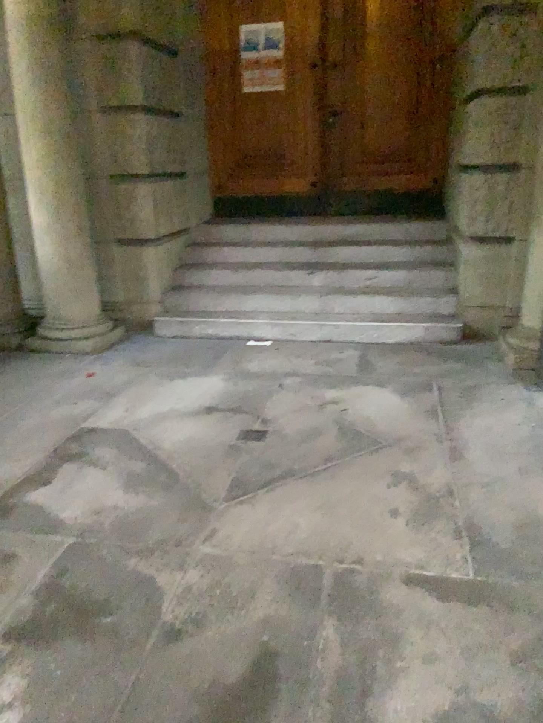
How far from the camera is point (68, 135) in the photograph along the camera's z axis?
14.9 ft

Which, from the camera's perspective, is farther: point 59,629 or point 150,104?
point 150,104

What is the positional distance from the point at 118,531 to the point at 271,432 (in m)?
1.07

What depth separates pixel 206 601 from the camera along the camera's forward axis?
6.48 feet

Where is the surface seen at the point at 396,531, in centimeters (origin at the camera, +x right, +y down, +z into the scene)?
(49, 69, 233)

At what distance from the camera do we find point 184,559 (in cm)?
219

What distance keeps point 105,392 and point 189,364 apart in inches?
27.0

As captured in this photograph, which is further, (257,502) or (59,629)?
(257,502)

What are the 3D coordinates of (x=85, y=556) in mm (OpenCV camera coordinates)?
(-688, 754, 2227)

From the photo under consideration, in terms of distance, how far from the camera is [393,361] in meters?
4.25

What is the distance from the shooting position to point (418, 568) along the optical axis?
2.11 meters

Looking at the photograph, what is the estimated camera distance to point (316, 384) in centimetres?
387

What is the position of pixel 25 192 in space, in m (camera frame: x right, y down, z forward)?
(-1.77, -1.17, 4.35)

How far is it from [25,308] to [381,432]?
3180mm

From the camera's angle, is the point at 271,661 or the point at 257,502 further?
the point at 257,502

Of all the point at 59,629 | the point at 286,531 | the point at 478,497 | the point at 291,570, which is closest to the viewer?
the point at 59,629

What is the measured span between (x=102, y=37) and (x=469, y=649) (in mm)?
4682

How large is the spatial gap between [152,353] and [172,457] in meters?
1.71

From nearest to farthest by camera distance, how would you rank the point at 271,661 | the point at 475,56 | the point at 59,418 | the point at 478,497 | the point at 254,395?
1. the point at 271,661
2. the point at 478,497
3. the point at 59,418
4. the point at 254,395
5. the point at 475,56

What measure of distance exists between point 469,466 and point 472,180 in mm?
2484

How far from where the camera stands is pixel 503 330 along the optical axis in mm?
4430

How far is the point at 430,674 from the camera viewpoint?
65.6 inches

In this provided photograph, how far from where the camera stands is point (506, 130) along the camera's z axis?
4.18 m
